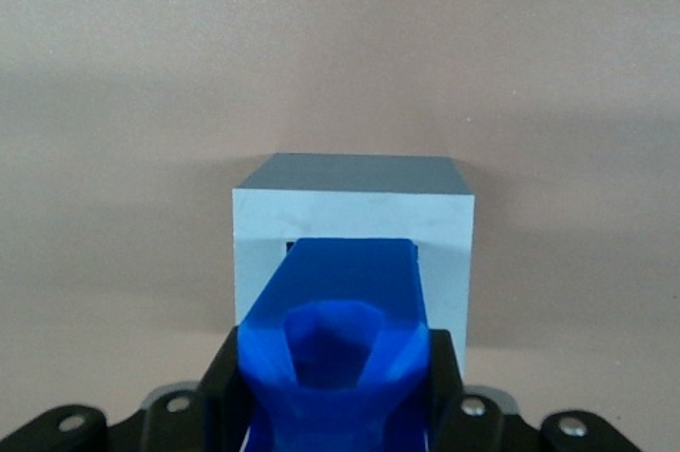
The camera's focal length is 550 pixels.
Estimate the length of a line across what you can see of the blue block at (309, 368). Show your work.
Actual size ≈ 4.3 cm
Edges: (239, 368), (427, 368)
Size in the image = 427 − 239 = 188 px
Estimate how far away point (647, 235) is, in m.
0.289
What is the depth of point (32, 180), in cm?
28.2
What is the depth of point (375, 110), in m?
0.277
